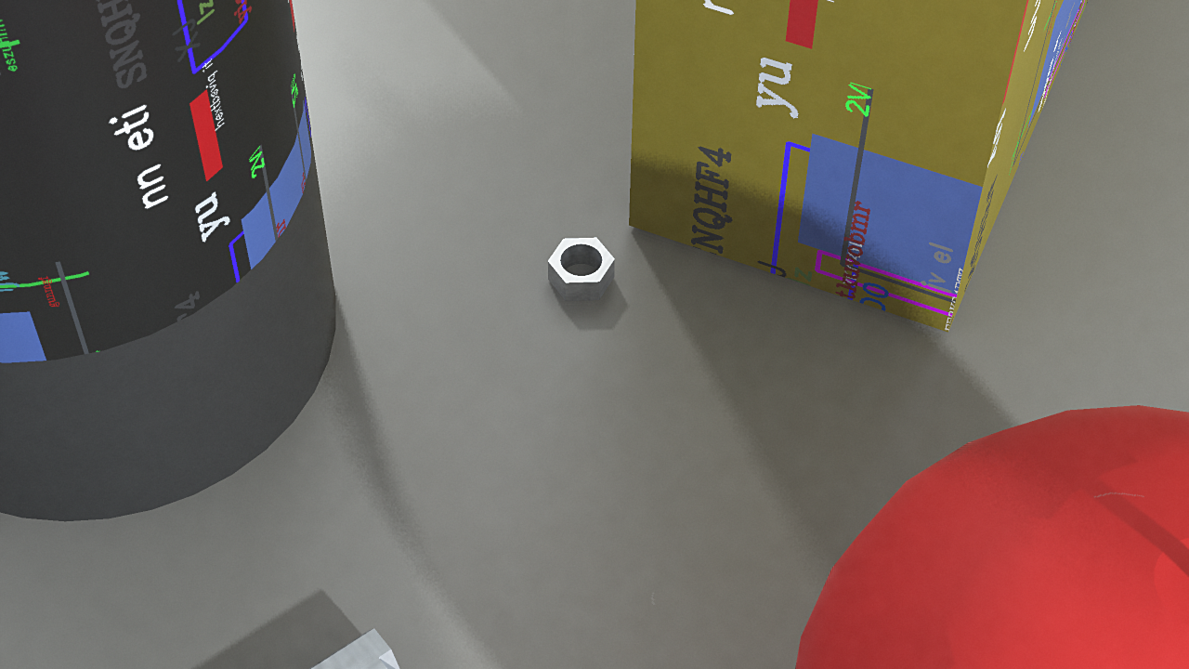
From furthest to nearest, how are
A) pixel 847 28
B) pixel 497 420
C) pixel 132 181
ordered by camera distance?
pixel 497 420 → pixel 847 28 → pixel 132 181

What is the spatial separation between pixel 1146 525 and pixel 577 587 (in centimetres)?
10.4

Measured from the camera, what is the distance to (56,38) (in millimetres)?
230

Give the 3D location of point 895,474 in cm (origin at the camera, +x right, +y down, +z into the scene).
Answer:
(4.7, 2.2, 30.9)

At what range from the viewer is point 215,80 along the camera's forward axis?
25.3 centimetres

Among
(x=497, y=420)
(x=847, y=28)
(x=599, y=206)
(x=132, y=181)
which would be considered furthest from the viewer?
(x=599, y=206)

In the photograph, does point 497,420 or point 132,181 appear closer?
point 132,181

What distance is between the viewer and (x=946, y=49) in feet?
0.923

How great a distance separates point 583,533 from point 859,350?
57mm

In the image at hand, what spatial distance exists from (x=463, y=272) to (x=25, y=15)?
119 mm

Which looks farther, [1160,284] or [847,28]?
[1160,284]

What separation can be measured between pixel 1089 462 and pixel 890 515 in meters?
0.025

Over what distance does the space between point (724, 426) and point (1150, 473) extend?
0.103 m

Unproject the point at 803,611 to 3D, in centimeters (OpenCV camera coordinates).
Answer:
(3.1, 4.1, 29.4)

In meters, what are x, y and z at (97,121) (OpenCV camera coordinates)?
(-0.061, -0.026, 0.242)

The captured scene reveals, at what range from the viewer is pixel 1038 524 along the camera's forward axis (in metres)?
0.217

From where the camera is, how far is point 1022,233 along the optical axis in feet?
1.117

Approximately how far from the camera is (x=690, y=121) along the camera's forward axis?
1.031 feet

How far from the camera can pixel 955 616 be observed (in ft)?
0.703

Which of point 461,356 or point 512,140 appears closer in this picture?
point 461,356

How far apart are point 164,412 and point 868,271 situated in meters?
0.115

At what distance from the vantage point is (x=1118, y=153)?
352mm

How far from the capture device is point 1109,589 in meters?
0.210
